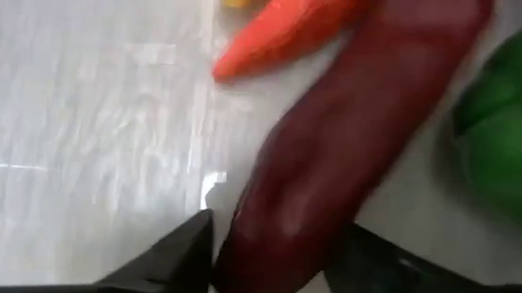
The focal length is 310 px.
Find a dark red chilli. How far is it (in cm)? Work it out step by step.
Pixel: (347, 159)
Opposite edges: (288, 111), (382, 176)
Apparent size = sqrt((382 - 288)^2 + (176 - 111)^2) = 114 px
Actual size ≈ 3.1 cm
Distance from the camera = focal length * actual size / apparent size = 310 * 3.1 / 114 = 8.4 cm
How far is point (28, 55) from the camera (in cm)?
12.3
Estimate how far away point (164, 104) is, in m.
0.12
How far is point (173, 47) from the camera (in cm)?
12.0
